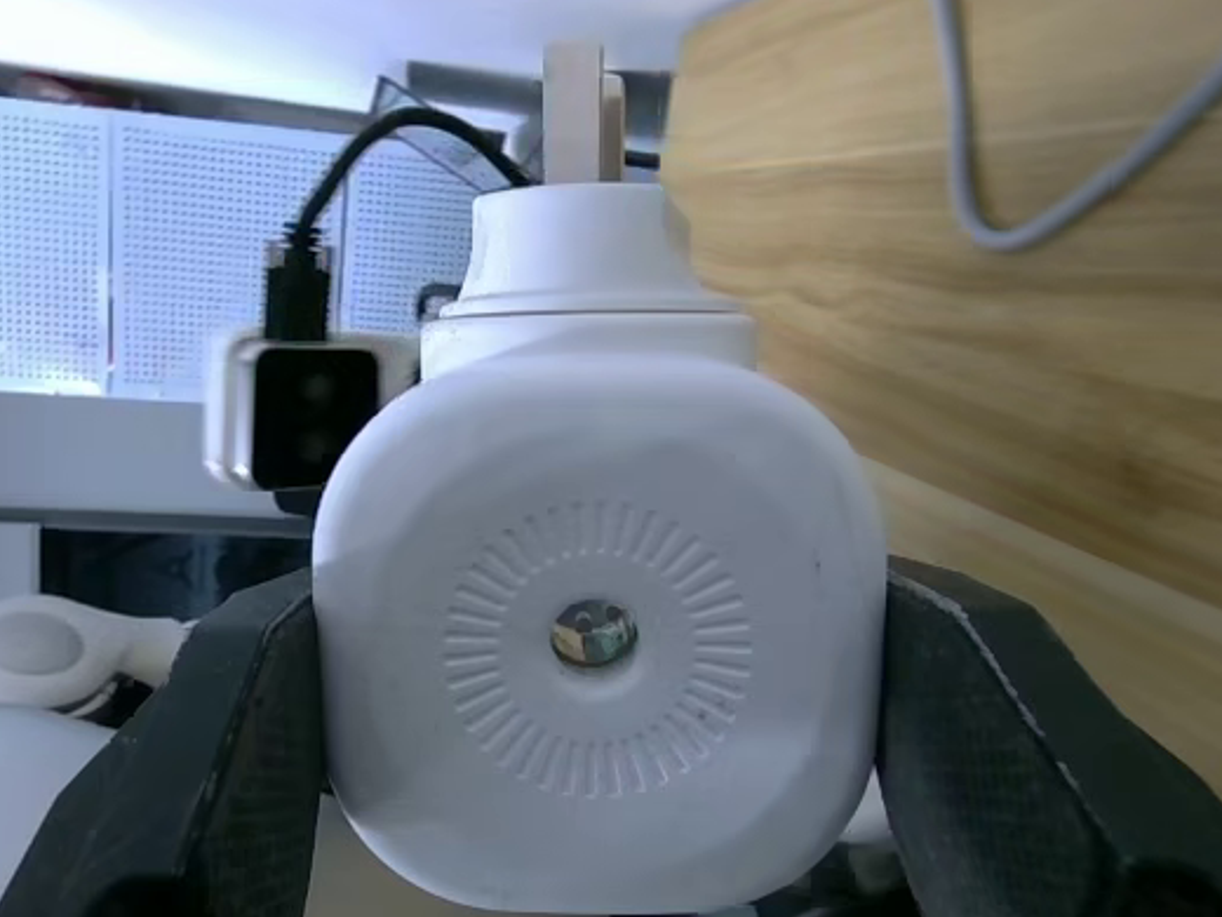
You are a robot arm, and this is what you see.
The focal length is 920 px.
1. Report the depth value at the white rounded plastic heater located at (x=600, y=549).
8.8 cm
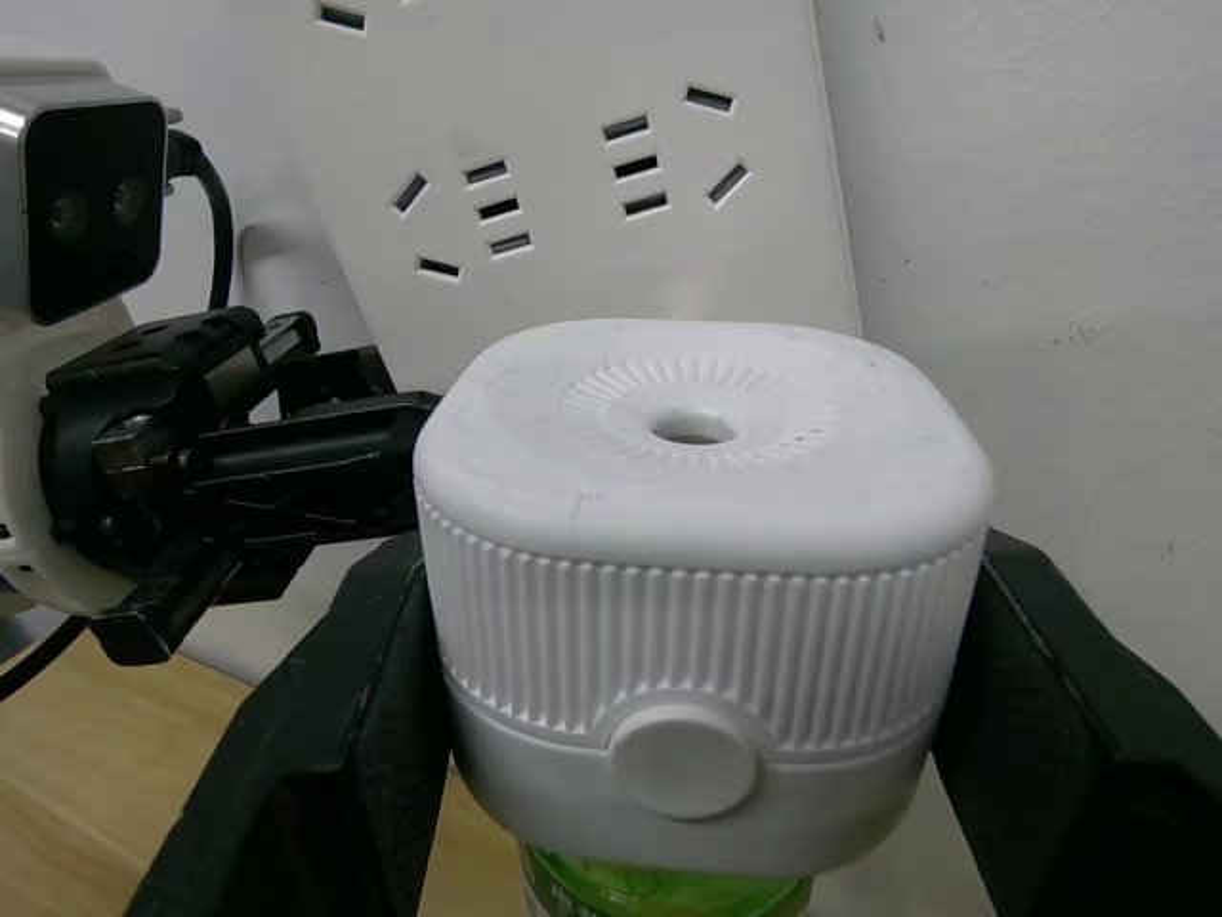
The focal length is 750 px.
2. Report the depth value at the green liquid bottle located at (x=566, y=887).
8.2 cm
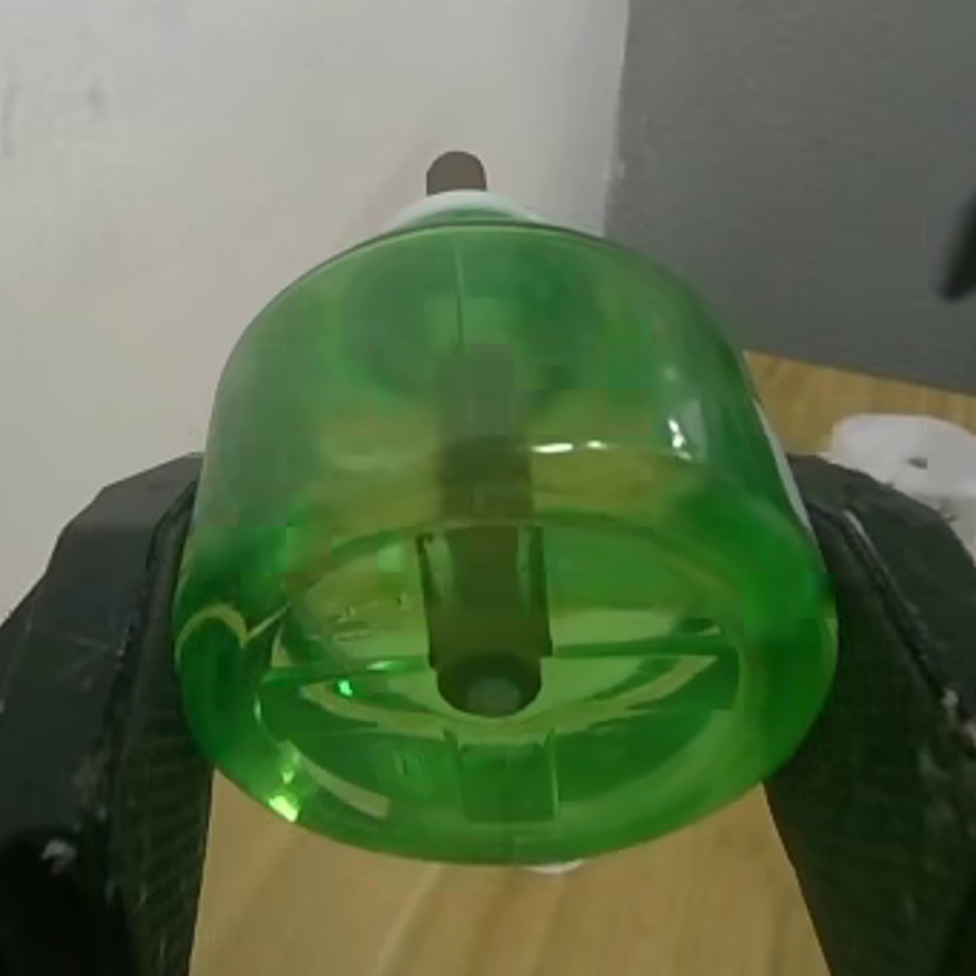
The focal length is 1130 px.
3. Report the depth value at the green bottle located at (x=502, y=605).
6.9 cm
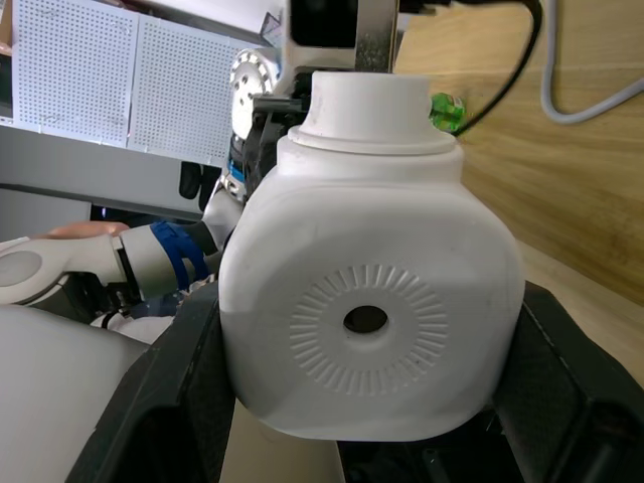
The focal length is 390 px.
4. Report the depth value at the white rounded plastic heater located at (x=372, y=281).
7.1 cm
